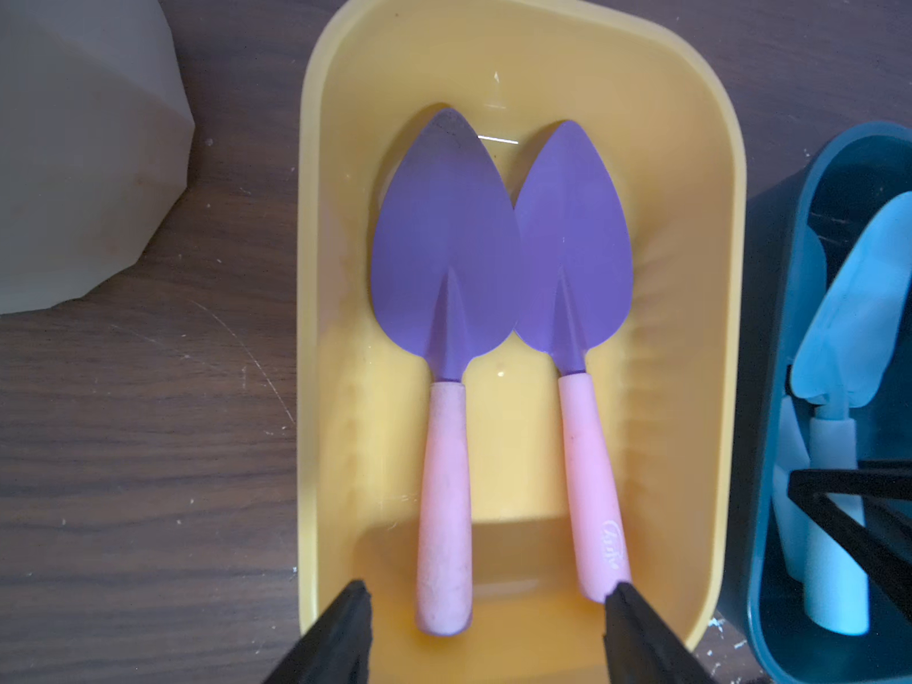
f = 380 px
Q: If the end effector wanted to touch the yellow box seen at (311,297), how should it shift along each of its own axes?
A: 2.1 in left / 2.0 in up / 2.0 in forward.
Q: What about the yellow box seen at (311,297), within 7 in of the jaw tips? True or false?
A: True.
